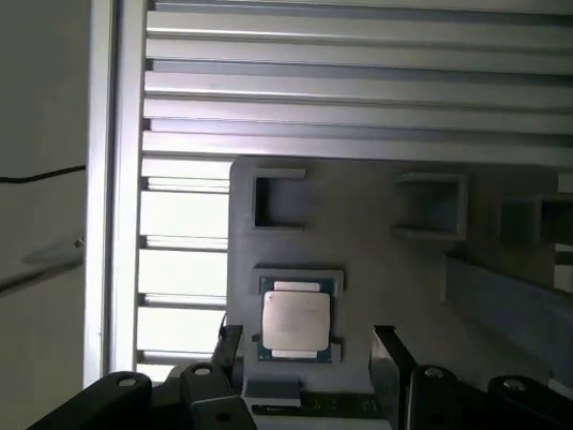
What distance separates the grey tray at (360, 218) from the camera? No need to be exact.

0.28 m from the camera.

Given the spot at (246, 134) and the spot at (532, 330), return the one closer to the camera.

The spot at (532, 330) is in front.

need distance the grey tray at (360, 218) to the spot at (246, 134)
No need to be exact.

Looks like 0.09 m.

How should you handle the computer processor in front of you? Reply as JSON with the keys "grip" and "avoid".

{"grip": "hold it gently by its opposite edges and keep it level", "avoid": "touching the contacts on its underside or squeezing hard"}

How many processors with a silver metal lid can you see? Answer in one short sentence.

I can see one.

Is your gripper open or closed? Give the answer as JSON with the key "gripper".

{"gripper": "open"}

